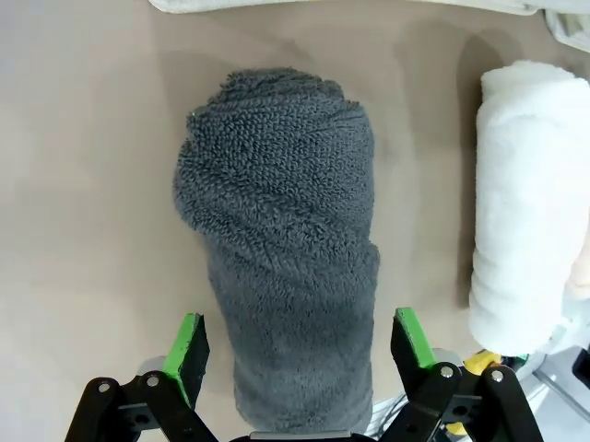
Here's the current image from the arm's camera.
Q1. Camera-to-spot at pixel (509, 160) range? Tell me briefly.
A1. That's 163 millimeters.

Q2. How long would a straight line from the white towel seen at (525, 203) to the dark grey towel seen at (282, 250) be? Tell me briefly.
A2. That's roughly 155 millimeters.

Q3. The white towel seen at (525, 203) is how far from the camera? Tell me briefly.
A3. Looks like 166 millimeters.

